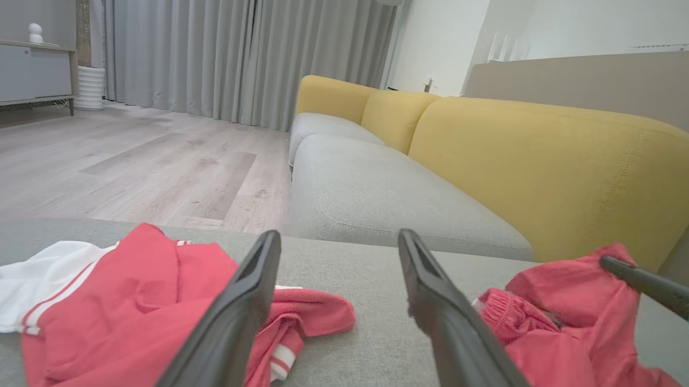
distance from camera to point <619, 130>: 2.2 ft
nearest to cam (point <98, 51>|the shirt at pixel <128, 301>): the shirt at pixel <128, 301>
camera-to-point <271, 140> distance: 9.5 ft
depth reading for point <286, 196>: 5.2 ft
